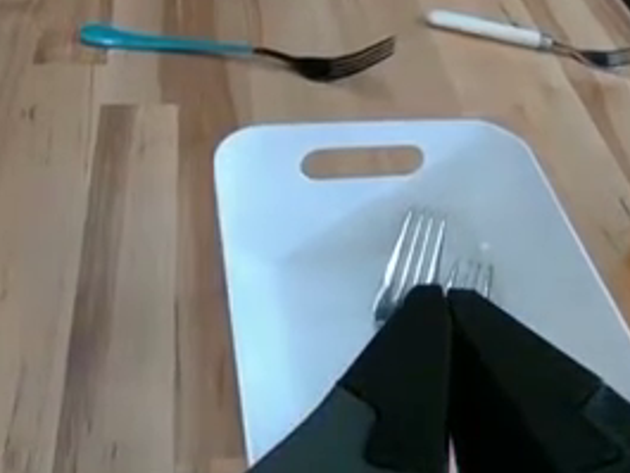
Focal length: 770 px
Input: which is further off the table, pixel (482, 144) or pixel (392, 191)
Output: pixel (482, 144)
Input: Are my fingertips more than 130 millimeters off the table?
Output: yep
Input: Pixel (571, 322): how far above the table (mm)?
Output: 57
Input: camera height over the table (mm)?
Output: 292
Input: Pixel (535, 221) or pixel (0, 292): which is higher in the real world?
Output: pixel (535, 221)
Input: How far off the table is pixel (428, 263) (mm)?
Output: 26
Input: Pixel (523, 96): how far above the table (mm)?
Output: 0
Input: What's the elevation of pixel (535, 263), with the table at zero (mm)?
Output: 53
